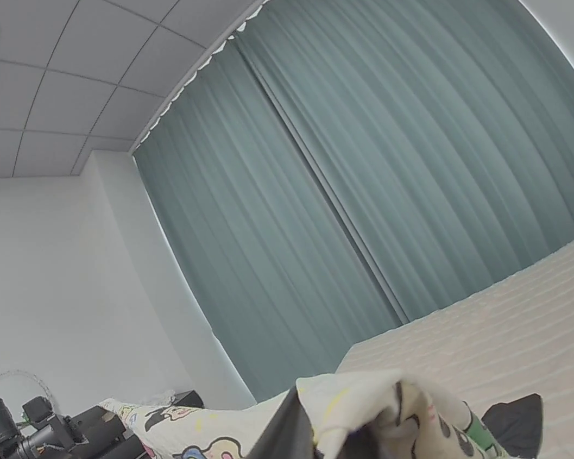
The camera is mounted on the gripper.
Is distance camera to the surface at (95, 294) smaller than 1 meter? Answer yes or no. no
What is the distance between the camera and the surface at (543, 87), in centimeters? 112.8 centimeters
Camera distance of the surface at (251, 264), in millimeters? 2197 millimeters
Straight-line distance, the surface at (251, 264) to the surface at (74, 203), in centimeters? 192.0 centimeters
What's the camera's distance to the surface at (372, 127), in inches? 65.0 inches
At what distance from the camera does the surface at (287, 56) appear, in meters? 1.864 meters
